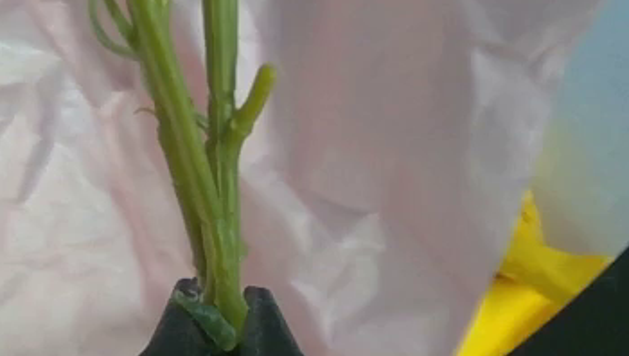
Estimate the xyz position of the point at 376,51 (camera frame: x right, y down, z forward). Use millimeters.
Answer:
(23, -49, 305)

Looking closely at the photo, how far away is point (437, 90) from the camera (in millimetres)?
297

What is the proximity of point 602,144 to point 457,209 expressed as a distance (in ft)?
1.621

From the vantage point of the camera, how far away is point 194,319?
0.381 ft

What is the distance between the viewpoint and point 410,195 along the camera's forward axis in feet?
1.051

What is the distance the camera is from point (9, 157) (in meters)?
0.279

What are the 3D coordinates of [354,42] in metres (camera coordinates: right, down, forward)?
(0.015, -0.053, 0.309)

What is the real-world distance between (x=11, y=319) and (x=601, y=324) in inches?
8.33

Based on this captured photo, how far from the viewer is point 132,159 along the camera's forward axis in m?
0.333

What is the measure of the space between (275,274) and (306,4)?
11.8 cm

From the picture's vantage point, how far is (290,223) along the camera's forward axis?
1.079ft

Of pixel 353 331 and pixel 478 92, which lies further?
pixel 353 331

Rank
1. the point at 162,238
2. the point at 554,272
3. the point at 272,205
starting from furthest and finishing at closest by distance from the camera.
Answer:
the point at 554,272
the point at 162,238
the point at 272,205

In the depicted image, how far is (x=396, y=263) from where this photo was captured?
350mm

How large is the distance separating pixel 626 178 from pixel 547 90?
50.8 centimetres

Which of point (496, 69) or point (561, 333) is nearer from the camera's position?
point (561, 333)

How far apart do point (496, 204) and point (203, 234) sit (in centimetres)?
21.3

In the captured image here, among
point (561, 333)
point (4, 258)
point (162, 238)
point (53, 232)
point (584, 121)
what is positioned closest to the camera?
point (561, 333)

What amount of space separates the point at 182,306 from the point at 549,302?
59.2 centimetres

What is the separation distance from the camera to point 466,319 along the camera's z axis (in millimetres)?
352

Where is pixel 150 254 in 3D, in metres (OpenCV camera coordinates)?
(-0.076, 0.035, 0.349)

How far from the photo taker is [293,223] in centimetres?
32.9

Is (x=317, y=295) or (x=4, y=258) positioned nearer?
(x=4, y=258)
